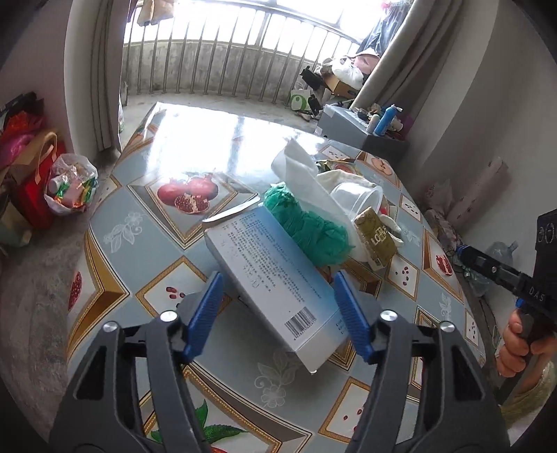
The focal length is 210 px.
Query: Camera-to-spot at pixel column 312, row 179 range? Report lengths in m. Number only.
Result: 0.210
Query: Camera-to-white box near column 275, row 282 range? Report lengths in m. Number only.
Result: 0.186
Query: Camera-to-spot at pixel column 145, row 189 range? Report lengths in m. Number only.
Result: 0.248
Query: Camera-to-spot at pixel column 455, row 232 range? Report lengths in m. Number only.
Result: 1.247
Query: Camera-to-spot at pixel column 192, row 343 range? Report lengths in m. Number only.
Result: 0.067
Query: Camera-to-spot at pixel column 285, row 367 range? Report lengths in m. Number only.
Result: 0.164
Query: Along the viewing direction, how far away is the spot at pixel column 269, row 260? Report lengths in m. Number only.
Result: 0.198
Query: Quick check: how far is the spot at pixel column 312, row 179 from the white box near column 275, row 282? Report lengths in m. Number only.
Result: 0.106
